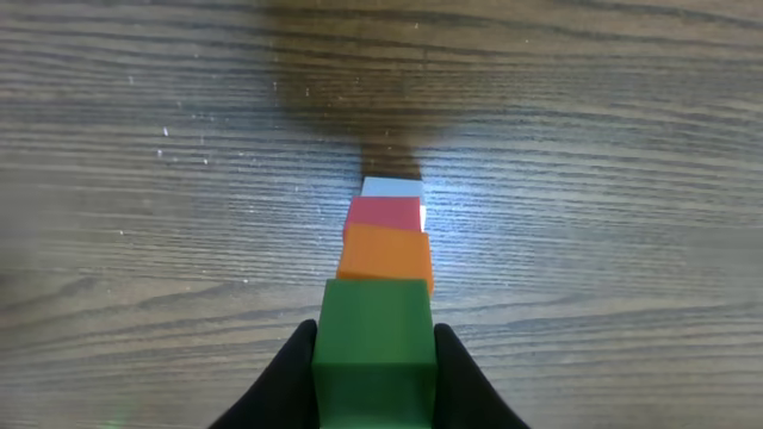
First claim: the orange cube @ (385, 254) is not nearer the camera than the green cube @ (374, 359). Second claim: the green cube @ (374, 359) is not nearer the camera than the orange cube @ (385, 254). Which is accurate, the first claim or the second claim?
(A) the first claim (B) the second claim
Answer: (A) the first claim
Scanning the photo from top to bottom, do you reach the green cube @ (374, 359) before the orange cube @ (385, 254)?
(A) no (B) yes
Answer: (A) no
